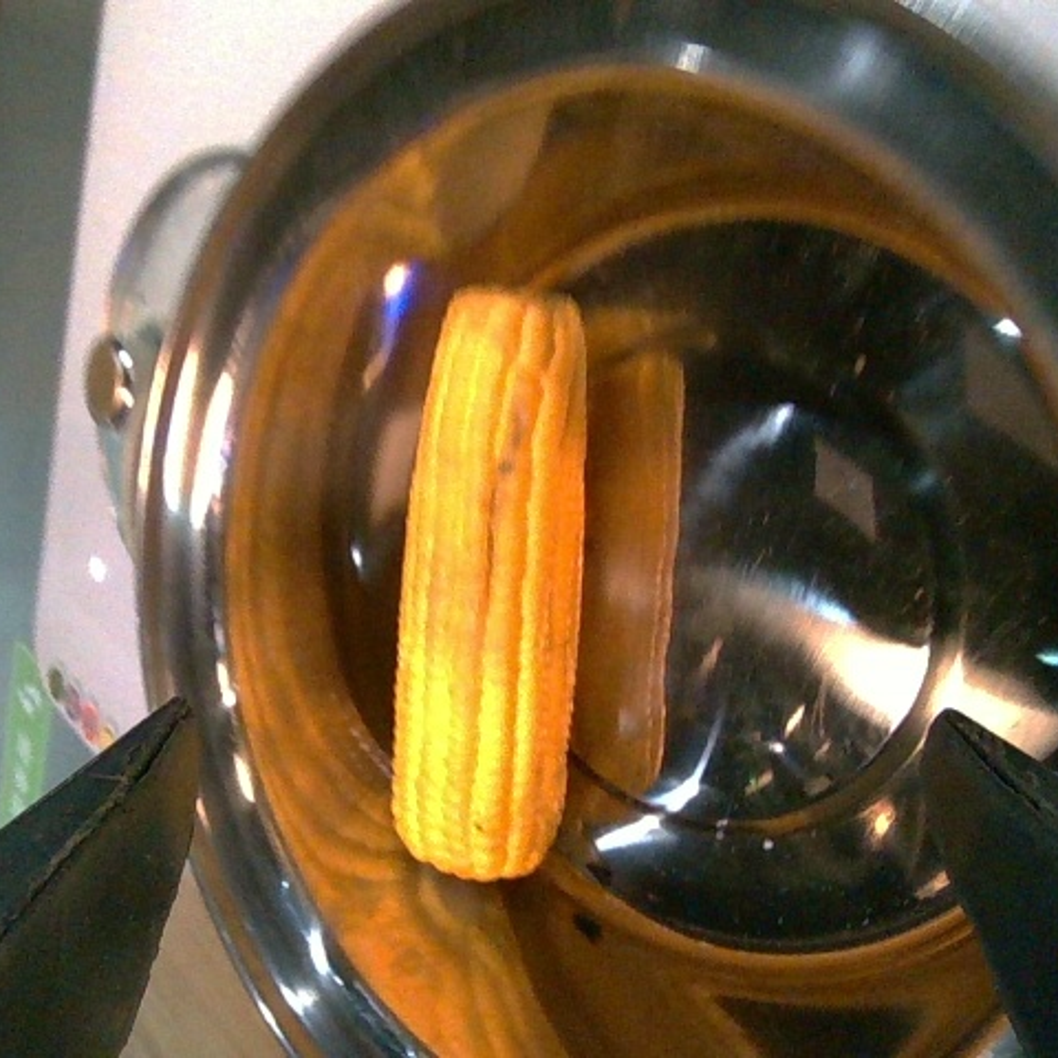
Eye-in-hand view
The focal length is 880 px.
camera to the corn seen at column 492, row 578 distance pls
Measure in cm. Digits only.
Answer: 21.7
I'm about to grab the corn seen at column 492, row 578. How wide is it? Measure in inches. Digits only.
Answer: 1.8
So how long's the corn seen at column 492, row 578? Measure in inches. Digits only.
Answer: 6.0
